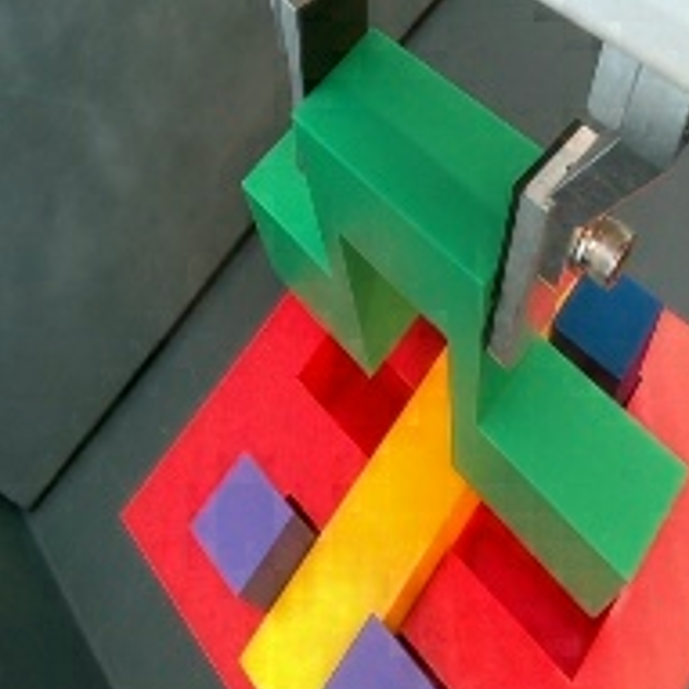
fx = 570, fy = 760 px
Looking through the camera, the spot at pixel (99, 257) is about 0.37 meters away.
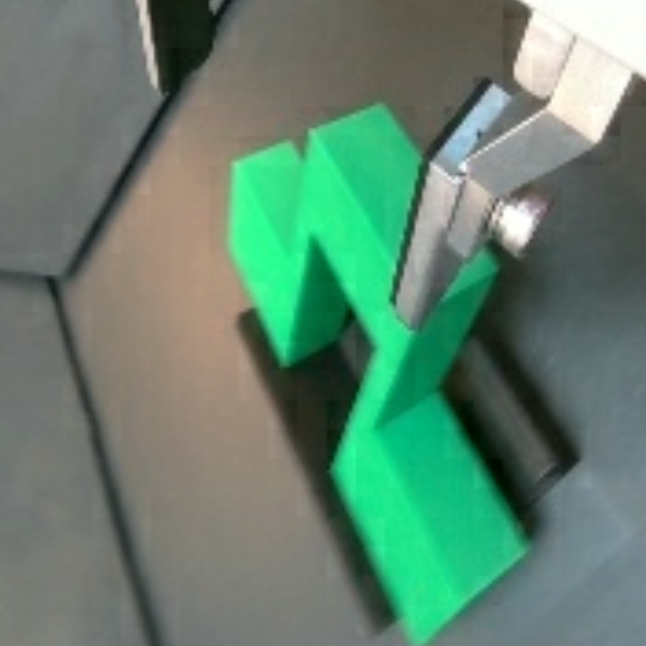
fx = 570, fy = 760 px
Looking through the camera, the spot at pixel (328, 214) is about 0.19 meters away.
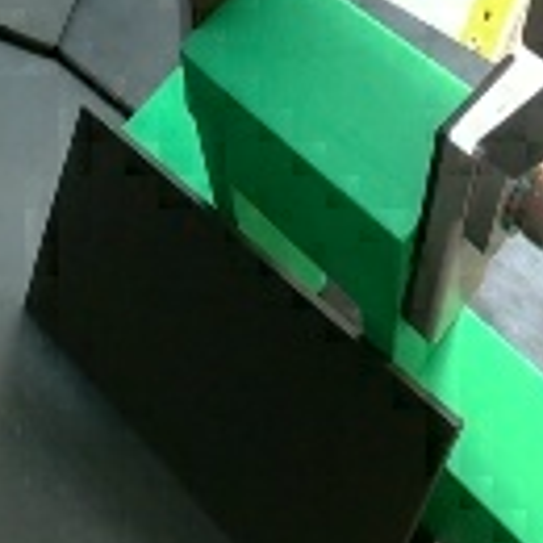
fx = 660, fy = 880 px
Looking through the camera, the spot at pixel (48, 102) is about 0.40 meters away.
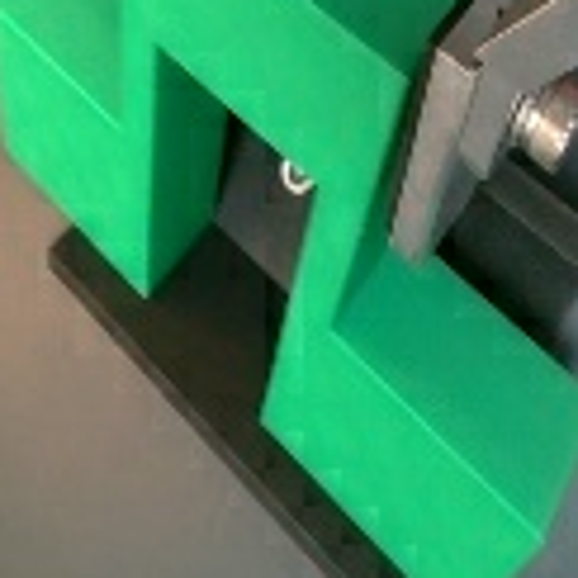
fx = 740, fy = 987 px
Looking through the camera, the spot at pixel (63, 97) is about 0.18 meters away.
